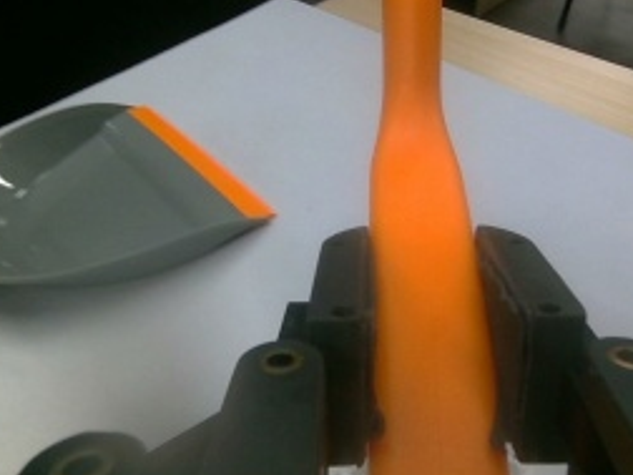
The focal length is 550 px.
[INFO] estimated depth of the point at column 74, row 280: 29 centimetres
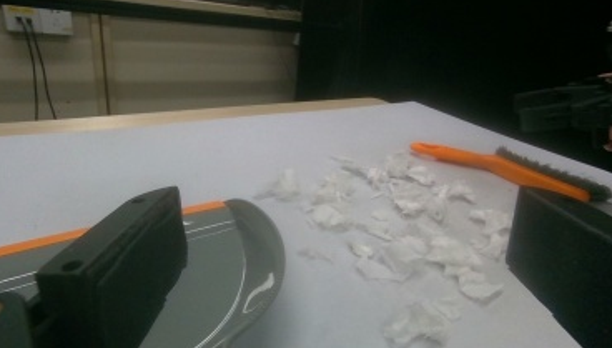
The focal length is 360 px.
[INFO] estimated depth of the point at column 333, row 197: 33 centimetres
